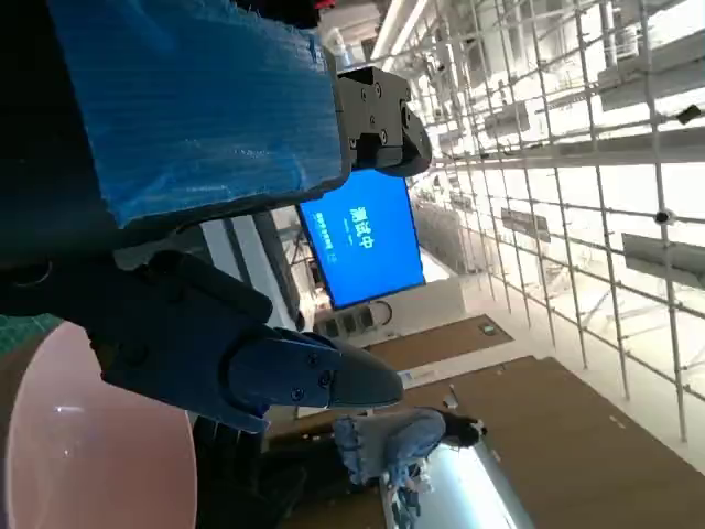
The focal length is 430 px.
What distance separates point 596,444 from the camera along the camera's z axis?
2729 mm

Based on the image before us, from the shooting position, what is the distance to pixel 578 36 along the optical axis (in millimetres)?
3034

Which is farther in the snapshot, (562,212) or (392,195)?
(562,212)

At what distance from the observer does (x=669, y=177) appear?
8.952 feet

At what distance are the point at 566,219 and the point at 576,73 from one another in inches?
49.47

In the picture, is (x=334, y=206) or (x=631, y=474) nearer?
(x=334, y=206)

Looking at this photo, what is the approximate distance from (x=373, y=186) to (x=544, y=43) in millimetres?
2967

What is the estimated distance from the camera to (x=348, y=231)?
144.7cm

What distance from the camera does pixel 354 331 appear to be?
16.928 feet

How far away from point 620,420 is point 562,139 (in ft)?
7.361

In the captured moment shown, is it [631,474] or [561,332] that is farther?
[561,332]

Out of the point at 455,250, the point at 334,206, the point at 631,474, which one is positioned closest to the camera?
the point at 334,206

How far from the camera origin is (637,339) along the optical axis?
3.447 meters

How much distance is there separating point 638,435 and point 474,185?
3.207m

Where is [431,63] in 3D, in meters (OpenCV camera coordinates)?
(0.933, -2.375, 5.003)

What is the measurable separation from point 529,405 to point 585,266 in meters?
1.454

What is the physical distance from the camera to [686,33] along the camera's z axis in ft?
7.602

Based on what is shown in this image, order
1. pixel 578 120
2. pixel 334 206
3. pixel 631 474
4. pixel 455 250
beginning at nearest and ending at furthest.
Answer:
pixel 334 206 → pixel 631 474 → pixel 578 120 → pixel 455 250

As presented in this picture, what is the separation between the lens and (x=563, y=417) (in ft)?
9.976

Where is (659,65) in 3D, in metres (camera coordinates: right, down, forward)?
(1.811, -1.186, 2.514)

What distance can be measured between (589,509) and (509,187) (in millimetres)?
3245

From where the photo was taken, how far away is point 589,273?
12.362ft

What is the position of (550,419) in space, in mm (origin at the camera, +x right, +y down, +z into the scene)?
(1418, 1082, 3056)
